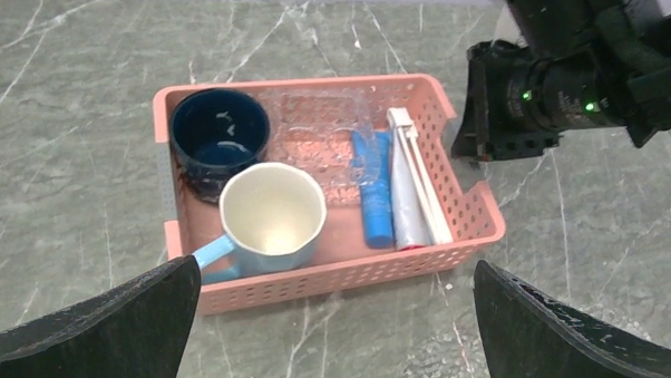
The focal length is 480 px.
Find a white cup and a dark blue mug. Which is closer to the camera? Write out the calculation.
White cup: at (271, 204), depth: about 39.5 cm
Dark blue mug: at (219, 116), depth: about 45.4 cm
Comparison: 39.5 < 45.4
Closer to the camera: white cup
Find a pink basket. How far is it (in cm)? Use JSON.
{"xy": [350, 265], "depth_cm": 39.8}
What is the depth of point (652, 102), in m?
0.277
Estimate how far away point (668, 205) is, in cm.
62.7
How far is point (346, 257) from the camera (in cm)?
48.7
